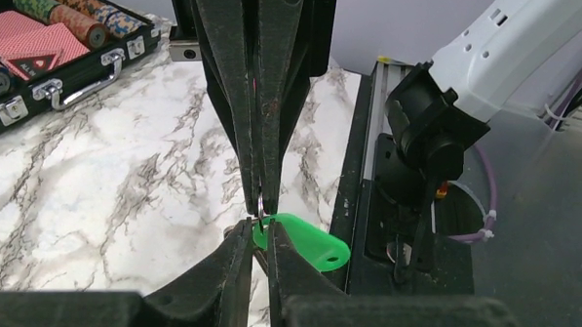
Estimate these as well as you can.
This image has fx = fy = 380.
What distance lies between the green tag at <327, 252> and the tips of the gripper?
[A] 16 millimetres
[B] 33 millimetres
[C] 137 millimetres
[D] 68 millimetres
[B] 33 millimetres
